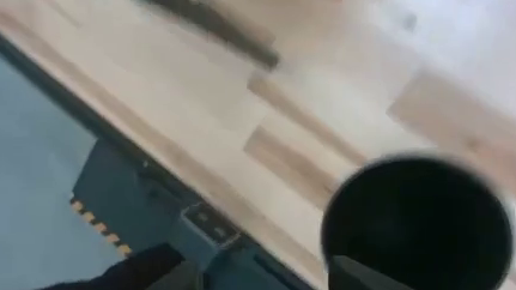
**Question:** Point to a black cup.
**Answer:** <417, 230>

